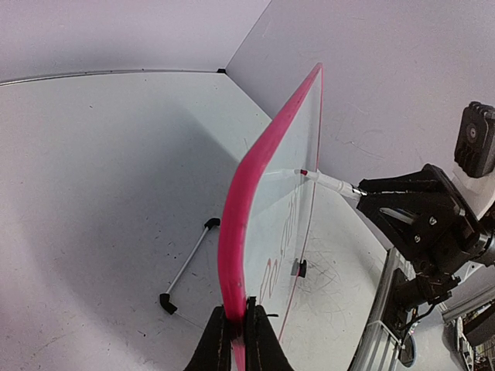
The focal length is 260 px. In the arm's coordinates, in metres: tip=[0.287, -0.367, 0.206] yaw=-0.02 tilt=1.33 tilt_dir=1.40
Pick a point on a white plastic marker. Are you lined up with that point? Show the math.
White plastic marker: at (344, 188)
Where the gripper would land if lowered vertically: (135, 360)
Error right in the picture: about 0.081 m
Error up in the picture: about 0.101 m
Picture right, in the arm's axes = (cos(yaw), sin(yaw)) = (cos(-0.02), sin(-0.02)) = (1.000, -0.020)
Picture up, in the arm's axes = (-sin(yaw), cos(yaw)) = (0.020, 1.000)
Move = error right * picture right + error up * picture up = 0.081 * (1.000, -0.020) + 0.101 * (0.020, 1.000) = (0.083, 0.099) m
Target = tip + move = (0.287, -0.367) + (0.083, 0.099) = (0.370, -0.268) m
Length of the move = sqrt(0.083^2 + 0.099^2) = 0.129 m
Lined up (within 0.02 m)? 0.129 >= 0.02, so no
